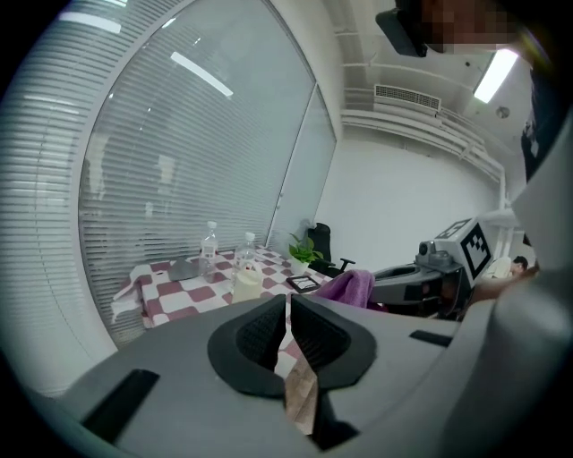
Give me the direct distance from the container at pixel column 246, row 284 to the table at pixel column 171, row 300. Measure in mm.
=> 287 mm.
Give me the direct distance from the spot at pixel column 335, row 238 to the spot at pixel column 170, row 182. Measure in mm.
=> 2035 mm.
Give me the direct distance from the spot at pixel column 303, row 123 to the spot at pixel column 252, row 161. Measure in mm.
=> 674 mm.
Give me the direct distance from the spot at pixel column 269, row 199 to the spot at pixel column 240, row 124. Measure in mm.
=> 532 mm.
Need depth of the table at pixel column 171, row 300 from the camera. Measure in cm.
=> 30.1 cm.
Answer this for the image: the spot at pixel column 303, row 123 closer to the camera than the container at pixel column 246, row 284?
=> No.
